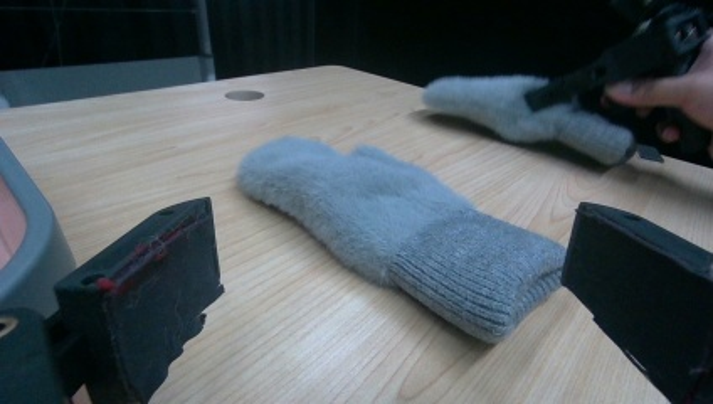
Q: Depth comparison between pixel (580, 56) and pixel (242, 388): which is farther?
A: Pixel (580, 56)
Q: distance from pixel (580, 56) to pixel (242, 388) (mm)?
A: Approximately 672 millimeters
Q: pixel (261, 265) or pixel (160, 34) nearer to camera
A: Pixel (261, 265)
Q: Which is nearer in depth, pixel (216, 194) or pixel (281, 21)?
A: Pixel (216, 194)
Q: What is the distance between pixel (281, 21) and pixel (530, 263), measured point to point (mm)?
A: Approximately 1222 millimeters
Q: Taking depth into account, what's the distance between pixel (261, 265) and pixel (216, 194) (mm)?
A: Approximately 87 millimeters
